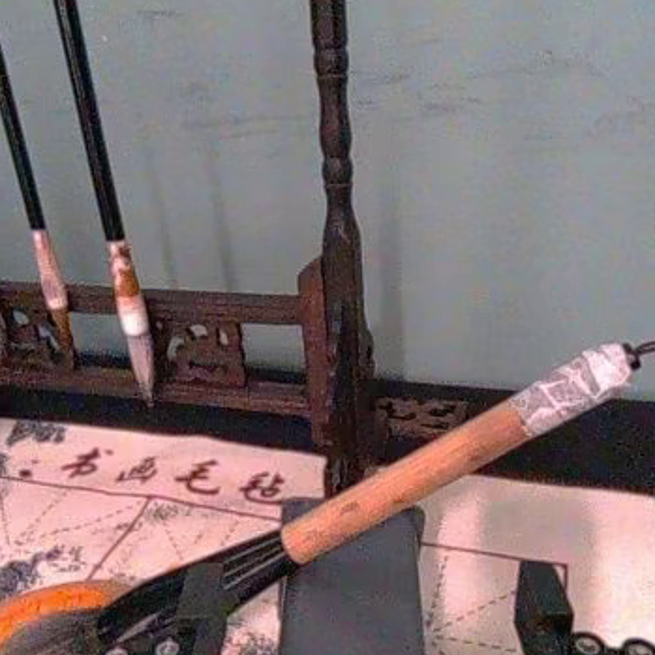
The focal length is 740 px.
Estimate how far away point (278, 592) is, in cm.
30.6
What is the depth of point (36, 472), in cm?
40.9
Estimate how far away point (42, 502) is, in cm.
38.6
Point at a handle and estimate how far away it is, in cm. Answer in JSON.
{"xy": [597, 374], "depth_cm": 19.6}
